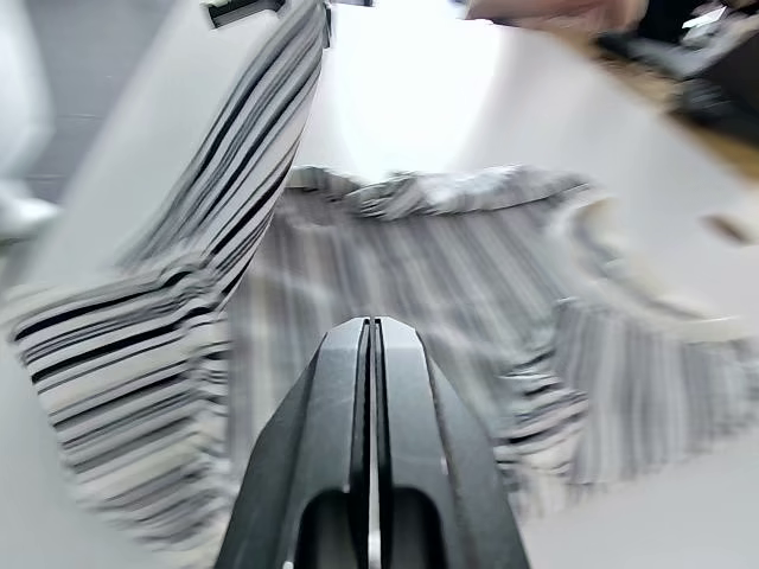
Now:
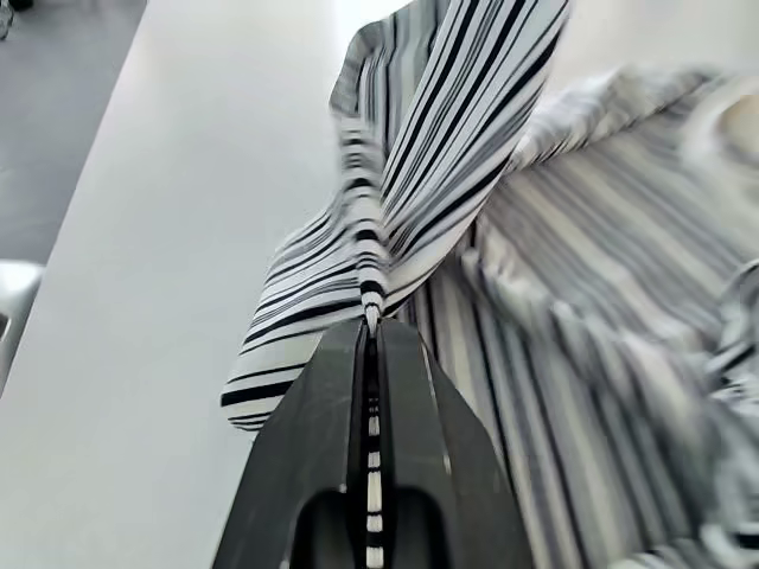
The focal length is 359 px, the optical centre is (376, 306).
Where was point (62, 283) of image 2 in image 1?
[59, 225]
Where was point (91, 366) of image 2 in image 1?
[78, 291]
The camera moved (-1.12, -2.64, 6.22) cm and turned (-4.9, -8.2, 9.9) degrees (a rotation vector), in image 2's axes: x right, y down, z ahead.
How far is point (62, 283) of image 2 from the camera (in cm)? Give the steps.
Match in image 1: (59, 225)
Lens distortion: small
Corrected for the turn = (59, 225) rotated by (4.9, 8.2, -9.9) degrees = (126, 250)
Shift in x = 126 - 62 = 64 px
Pixels from centre = 126 - 376 = -250 px
Depth = (focal length * move right - pixels from centre * move ahead) / shift = (359 * (-1.12) - (-250) * 6.22) / 64 = (-402.08 - (-1555)) / 64 = 1152.92 / 64 = 18.0 cm
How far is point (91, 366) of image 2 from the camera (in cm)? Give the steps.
Match in image 1: (78, 291)
Lens distortion: small
Corrected for the turn = (78, 291) rotated by (4.9, 8.2, -9.9) degrees = (155, 306)
Shift in x = 155 - 91 = 64 px
Pixels from centre = 155 - 376 = -221 px
Depth = (focal length * move right - pixels from centre * move ahead) / shift = (359 * (-1.12) - (-221) * 6.22) / 64 = (-402.08 - (-1374.62)) / 64 = 972.54 / 64 = 15.2 cm
